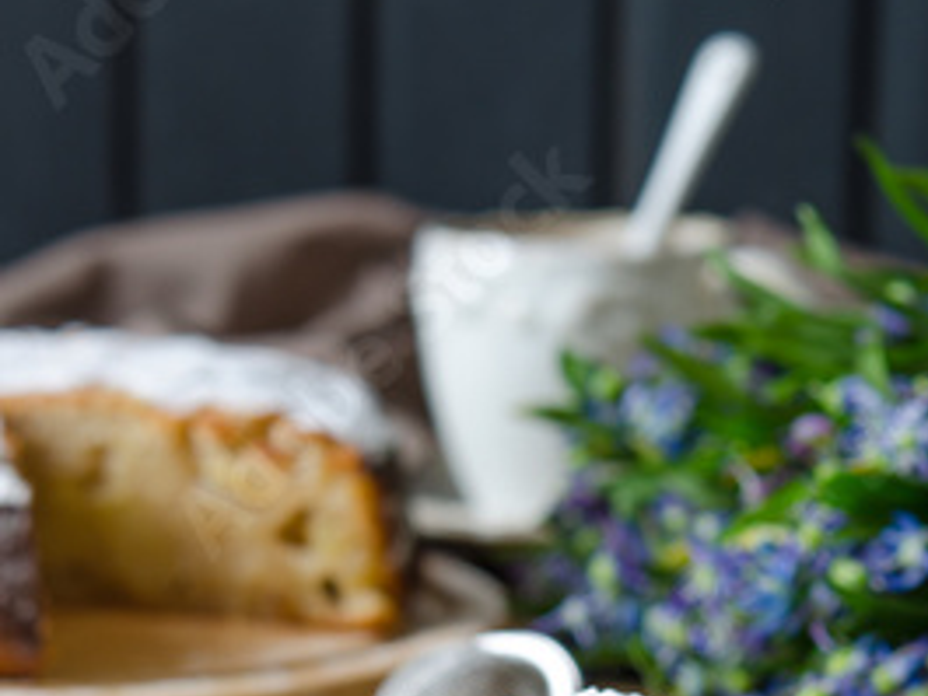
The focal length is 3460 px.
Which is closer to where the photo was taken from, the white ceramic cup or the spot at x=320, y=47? white ceramic cup
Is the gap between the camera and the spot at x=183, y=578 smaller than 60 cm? no
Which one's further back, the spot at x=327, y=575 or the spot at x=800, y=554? spot at x=327, y=575
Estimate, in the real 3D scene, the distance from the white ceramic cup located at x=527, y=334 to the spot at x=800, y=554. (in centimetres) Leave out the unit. 22.3
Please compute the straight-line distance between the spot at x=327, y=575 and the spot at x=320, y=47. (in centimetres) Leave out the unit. 37.3
